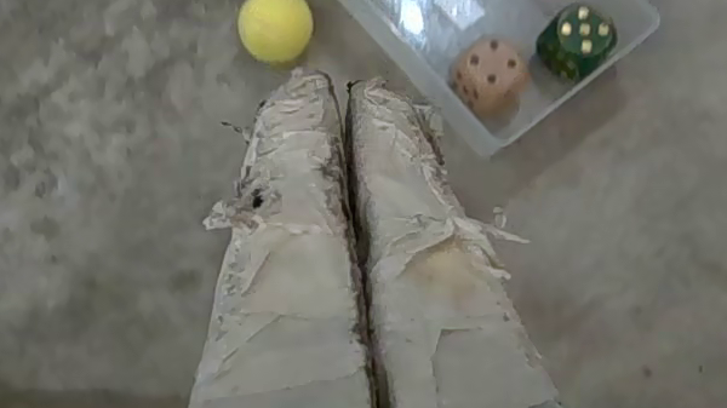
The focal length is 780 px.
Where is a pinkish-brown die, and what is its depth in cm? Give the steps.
Pixel: (488, 79)
Edge pixels: (464, 101), (516, 49)
Size in pixels = sqrt((516 - 464)**2 + (101 - 49)**2) = 74 px
Physical size ~ 6.1 cm
Distance from the camera = focal length * physical size / size in pixels = 780 * 6.1 / 74 = 64.3 cm
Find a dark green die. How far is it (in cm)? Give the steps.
Pixel: (574, 46)
Edge pixels: (549, 68), (603, 14)
Size in pixels = sqrt((603 - 549)**2 + (68 - 14)**2) = 76 px
Physical size ~ 6.2 cm
Distance from the camera = focal length * physical size / size in pixels = 780 * 6.2 / 76 = 63.6 cm
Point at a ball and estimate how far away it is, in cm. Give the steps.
Pixel: (273, 16)
Edge pixels: (237, 19), (312, 30)
Size in pixels = sqrt((312 - 237)**2 + (30 - 19)**2) = 76 px
Physical size ~ 6.6 cm
Distance from the camera = focal length * physical size / size in pixels = 780 * 6.6 / 76 = 67.7 cm
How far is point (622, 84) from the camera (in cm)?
69.2
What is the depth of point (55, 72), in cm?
73.1
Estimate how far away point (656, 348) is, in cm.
62.7
